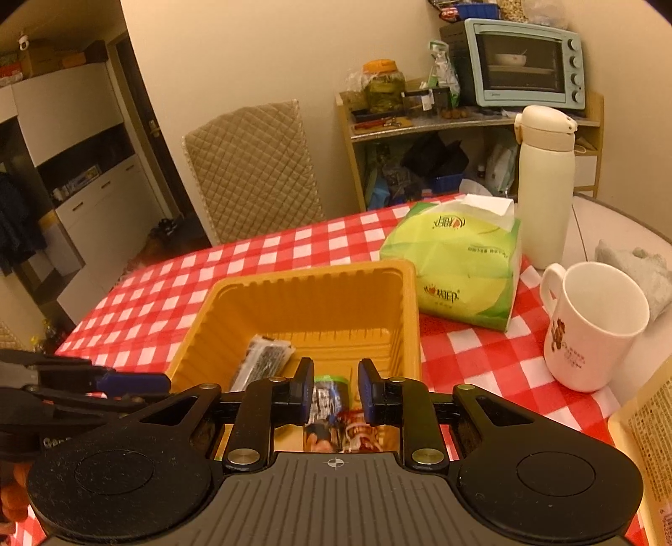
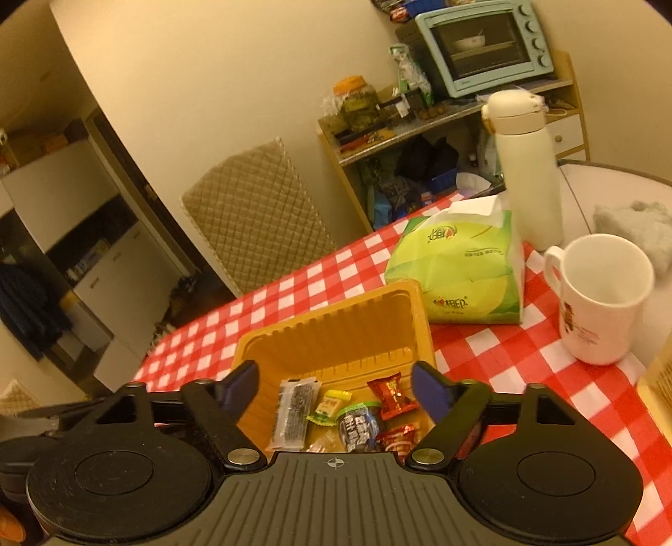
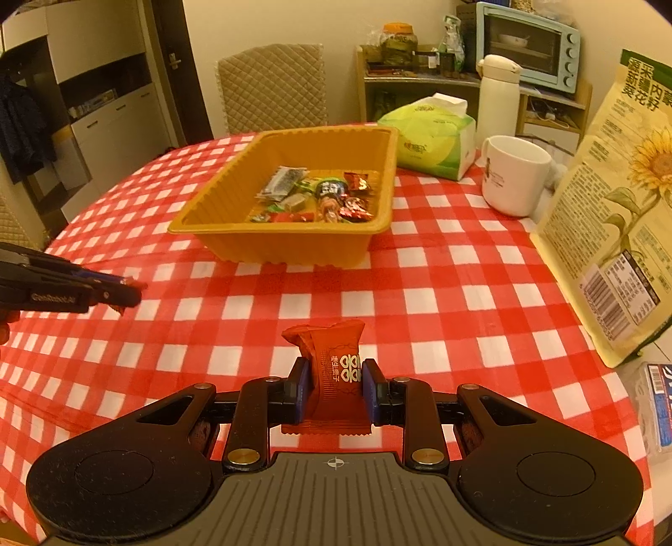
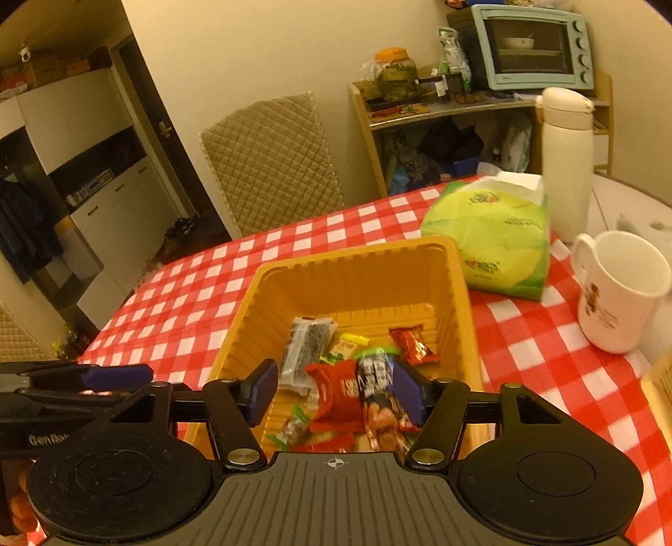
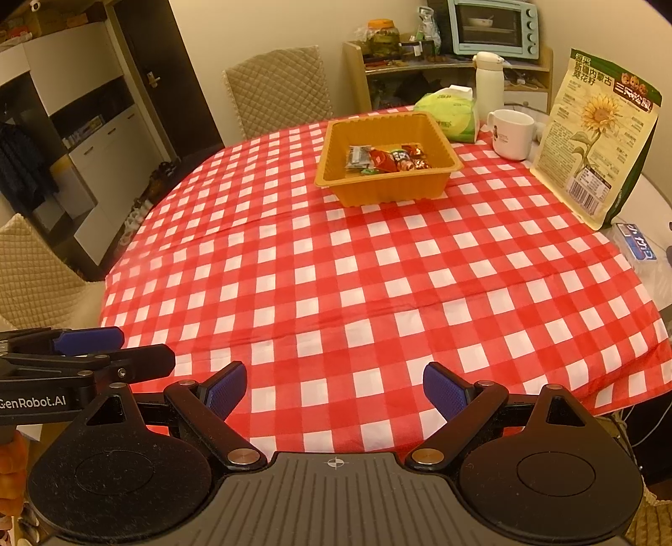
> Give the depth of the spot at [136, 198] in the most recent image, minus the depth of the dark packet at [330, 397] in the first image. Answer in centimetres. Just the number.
210.8
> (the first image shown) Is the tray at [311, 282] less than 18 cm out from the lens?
no
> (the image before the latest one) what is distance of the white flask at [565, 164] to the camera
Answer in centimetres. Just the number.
26.0
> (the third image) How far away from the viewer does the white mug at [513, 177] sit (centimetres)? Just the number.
30.4
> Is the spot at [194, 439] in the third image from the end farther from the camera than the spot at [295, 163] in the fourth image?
no
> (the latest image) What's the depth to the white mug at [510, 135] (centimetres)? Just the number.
46.2
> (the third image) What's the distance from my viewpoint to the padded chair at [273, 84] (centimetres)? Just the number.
101.7
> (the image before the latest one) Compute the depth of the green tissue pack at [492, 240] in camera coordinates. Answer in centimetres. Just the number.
26.5
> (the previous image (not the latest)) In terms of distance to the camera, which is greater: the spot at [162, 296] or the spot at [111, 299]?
spot at [111, 299]
